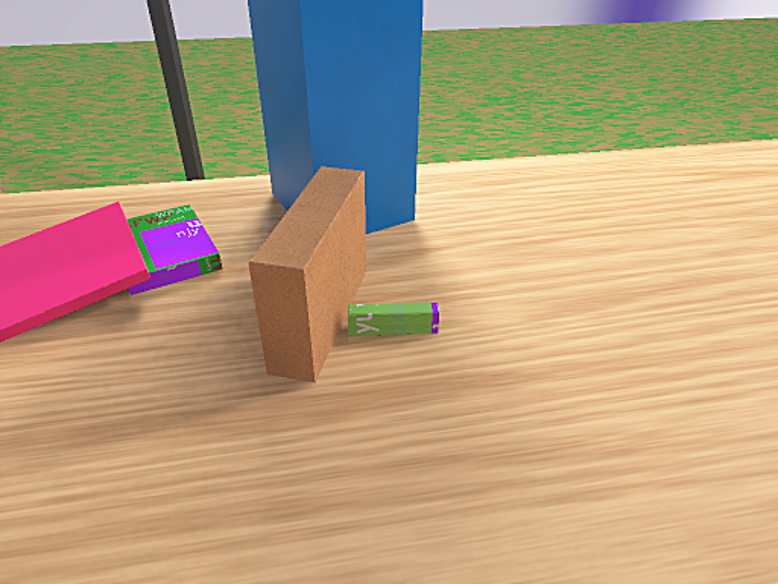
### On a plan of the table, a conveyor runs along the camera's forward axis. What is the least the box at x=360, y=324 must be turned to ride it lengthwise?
87°

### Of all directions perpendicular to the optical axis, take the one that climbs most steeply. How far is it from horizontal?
53°

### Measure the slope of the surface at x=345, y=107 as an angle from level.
90°

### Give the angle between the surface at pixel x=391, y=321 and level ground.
89°

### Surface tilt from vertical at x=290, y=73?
0°

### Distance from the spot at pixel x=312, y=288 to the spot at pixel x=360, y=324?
7.4 cm

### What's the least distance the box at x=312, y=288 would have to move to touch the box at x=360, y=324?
0.5 cm

